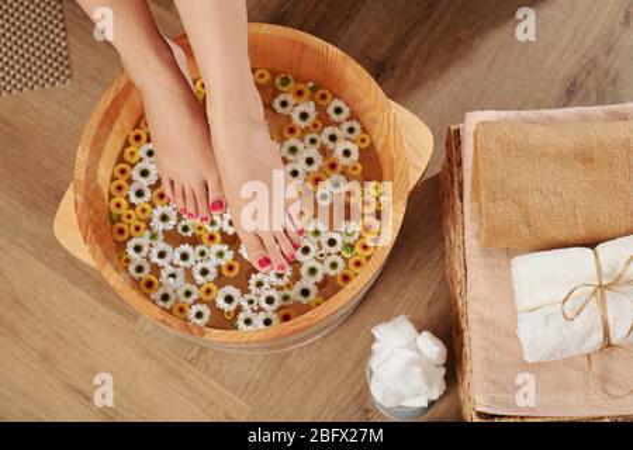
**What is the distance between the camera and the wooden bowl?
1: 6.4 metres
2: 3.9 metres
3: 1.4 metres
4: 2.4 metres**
3

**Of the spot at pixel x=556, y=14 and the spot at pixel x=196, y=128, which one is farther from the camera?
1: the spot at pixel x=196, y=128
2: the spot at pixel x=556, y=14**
2

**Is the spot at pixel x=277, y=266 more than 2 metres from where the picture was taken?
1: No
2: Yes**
1

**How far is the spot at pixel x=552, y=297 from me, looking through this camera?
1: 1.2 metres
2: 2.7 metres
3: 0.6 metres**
1

